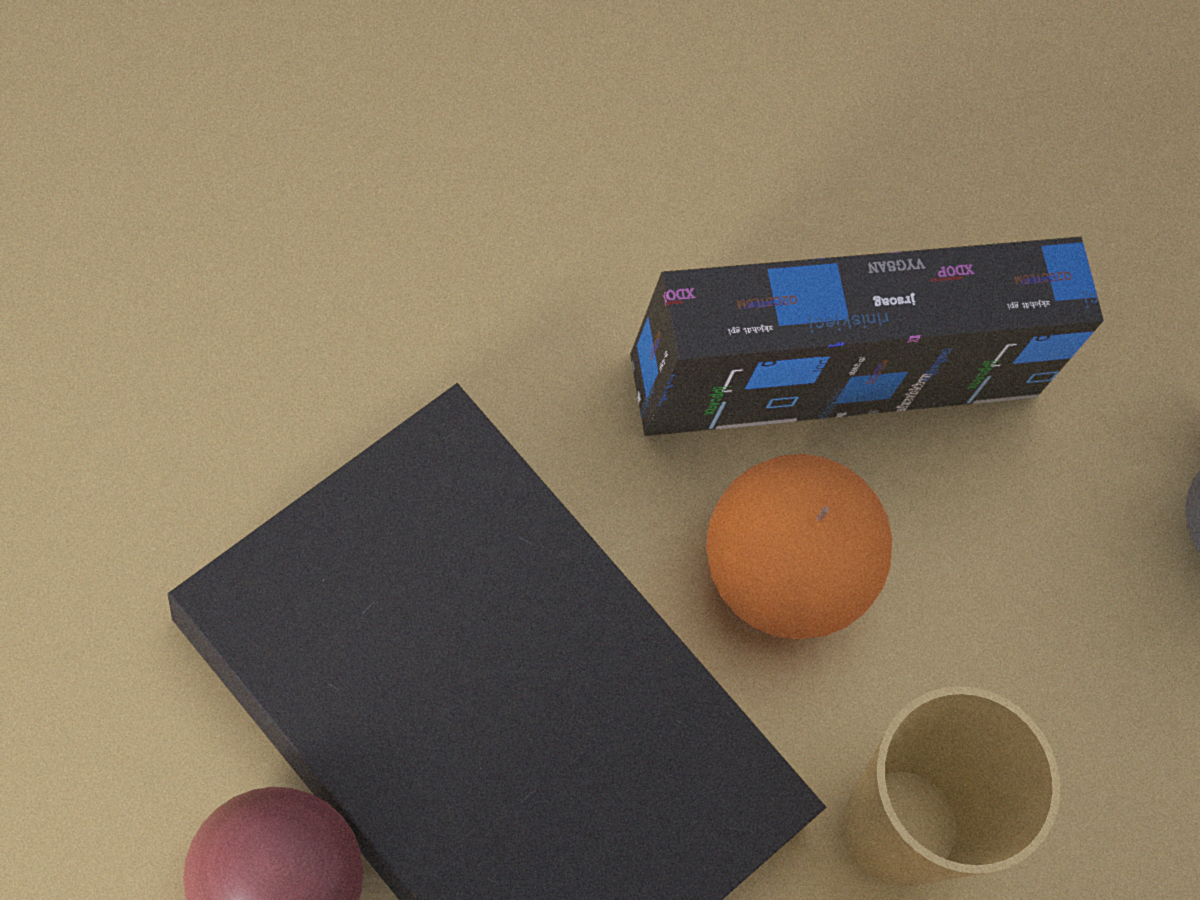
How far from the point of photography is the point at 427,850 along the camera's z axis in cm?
79.0

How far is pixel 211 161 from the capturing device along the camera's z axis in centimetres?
92.4

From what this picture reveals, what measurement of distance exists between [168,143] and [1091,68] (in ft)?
1.441

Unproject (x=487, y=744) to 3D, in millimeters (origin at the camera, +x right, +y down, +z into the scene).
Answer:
(-43, 114, 808)

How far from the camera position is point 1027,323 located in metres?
0.856

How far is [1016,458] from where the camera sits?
0.927m

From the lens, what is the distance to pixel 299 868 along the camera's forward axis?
753 millimetres

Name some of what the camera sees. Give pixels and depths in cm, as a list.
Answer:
- cup (953, 790): 85.4 cm

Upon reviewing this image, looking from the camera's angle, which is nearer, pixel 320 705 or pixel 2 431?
pixel 320 705

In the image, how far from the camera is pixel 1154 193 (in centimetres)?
98.7

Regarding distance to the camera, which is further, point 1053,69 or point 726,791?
point 1053,69

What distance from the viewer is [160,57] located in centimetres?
93.9

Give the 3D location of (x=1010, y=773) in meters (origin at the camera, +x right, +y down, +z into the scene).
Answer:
(0.159, 0.125, 0.810)

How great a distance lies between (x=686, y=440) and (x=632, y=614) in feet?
0.339

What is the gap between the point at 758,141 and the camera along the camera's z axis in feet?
3.173

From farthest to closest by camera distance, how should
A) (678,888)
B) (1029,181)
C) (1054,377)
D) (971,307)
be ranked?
(1029,181), (1054,377), (971,307), (678,888)

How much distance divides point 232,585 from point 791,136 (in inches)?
13.49

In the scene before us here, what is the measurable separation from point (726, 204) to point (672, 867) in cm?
31.3
